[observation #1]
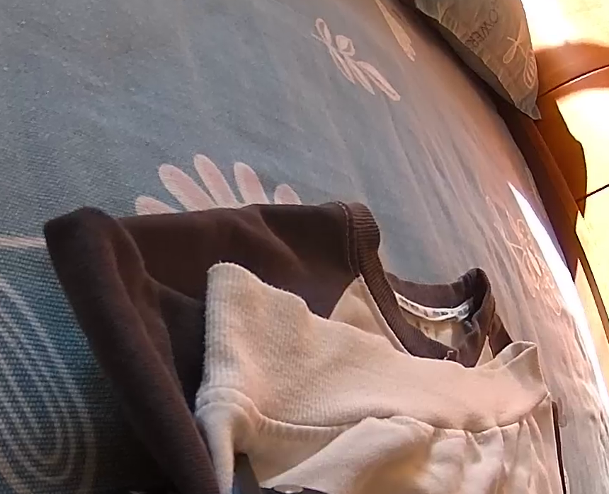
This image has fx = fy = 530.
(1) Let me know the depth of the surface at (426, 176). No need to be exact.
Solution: 455 millimeters.
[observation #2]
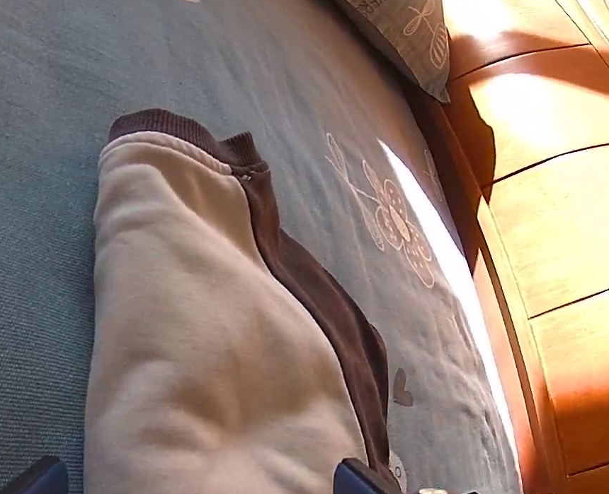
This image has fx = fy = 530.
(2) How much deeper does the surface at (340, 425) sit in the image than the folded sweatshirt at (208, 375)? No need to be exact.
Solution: 50 millimeters.
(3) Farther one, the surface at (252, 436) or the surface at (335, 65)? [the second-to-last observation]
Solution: The surface at (335, 65).
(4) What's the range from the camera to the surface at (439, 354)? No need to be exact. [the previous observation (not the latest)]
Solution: 290 millimeters.
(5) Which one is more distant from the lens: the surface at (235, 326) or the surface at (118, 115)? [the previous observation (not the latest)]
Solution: The surface at (118, 115).
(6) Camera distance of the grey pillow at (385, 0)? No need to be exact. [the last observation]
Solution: 846 millimeters.
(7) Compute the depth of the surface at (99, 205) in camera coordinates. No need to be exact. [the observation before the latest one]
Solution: 166 millimeters.
